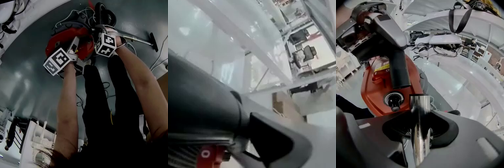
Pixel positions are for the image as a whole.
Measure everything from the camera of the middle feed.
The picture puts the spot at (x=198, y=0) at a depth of 0.260 m.
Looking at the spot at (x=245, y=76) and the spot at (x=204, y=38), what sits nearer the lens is the spot at (x=204, y=38).
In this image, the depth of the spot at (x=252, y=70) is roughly 1.322 m.
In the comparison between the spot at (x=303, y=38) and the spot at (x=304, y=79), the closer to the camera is the spot at (x=304, y=79).
